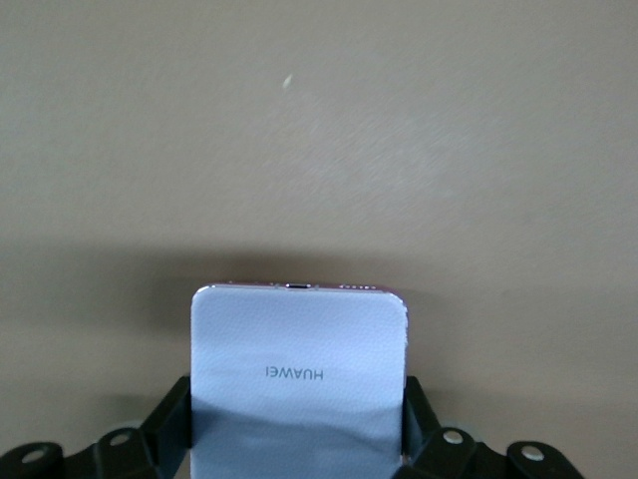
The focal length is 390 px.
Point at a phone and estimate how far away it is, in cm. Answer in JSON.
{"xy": [297, 364], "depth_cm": 12.5}
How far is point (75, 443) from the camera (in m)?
0.150
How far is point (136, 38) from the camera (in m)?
0.141
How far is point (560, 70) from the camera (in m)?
0.149
